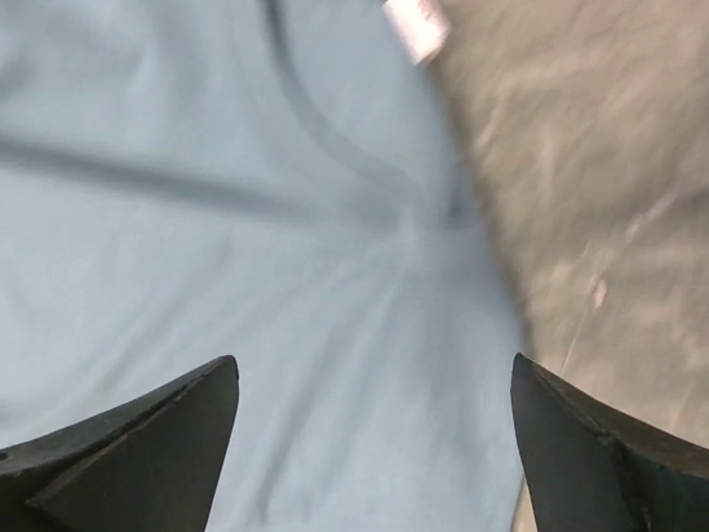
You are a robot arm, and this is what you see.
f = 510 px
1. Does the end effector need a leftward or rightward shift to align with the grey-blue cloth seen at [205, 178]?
left
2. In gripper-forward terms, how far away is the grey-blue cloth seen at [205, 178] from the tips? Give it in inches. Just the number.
4.6
